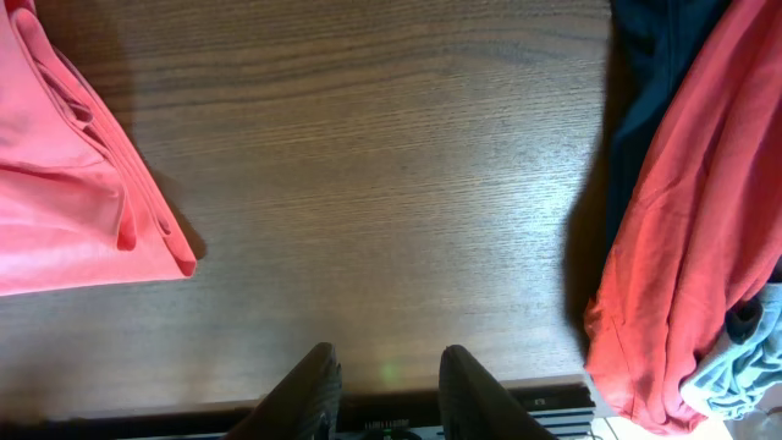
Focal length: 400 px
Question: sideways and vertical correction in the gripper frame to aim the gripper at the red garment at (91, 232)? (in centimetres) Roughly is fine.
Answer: You'd move 20 centimetres left and 5 centimetres down.

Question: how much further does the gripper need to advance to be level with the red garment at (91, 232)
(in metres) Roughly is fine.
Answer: Something like 0.16 metres.

